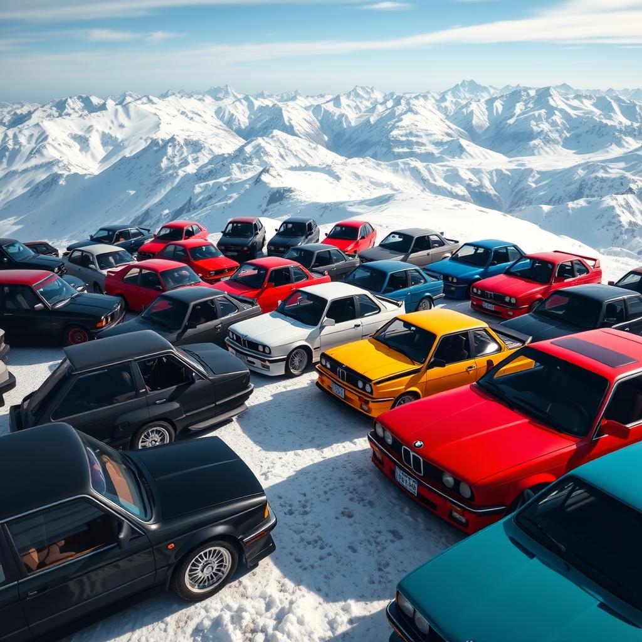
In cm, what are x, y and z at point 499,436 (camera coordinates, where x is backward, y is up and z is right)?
(-589, -134, 207)

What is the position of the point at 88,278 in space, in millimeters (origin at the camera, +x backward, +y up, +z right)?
(-15547, 1311, -7109)

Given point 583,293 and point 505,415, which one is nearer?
point 505,415

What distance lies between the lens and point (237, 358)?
845 centimetres

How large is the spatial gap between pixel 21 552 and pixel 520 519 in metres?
4.18

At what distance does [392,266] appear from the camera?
13.1 m

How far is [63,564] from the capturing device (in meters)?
4.20

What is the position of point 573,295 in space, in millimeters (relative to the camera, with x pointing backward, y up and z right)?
(-10719, 534, 5310)

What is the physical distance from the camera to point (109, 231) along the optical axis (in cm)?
2173

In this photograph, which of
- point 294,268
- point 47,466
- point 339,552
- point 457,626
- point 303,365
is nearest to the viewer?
point 457,626

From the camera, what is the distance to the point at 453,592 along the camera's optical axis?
389 centimetres

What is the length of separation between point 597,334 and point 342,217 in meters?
34.1

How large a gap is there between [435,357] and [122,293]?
8.59 metres

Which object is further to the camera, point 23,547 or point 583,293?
point 583,293

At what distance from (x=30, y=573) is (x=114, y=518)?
700 mm

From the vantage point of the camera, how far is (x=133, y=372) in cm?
687

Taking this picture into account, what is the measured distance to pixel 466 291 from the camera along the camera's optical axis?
1509 centimetres

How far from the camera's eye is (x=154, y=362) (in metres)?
7.26

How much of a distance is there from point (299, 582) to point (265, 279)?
8293mm

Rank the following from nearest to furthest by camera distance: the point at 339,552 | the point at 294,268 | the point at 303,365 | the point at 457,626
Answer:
the point at 457,626 < the point at 339,552 < the point at 303,365 < the point at 294,268

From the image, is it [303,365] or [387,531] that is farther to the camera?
[303,365]

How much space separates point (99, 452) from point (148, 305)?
7.01 meters

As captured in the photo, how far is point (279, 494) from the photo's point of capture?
6605 mm
